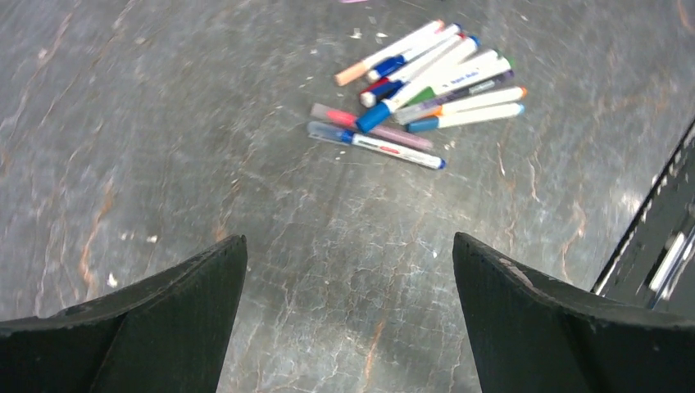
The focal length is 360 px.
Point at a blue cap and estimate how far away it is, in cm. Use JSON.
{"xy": [428, 123], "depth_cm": 33.9}
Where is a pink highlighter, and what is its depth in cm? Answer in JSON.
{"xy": [341, 118], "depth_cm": 32.7}
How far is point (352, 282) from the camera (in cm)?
32.9
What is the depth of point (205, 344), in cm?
10.7
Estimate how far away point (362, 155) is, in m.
0.34
